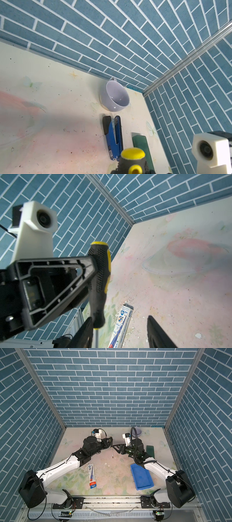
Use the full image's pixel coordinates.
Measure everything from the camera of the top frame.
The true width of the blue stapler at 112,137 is 5.5 cm.
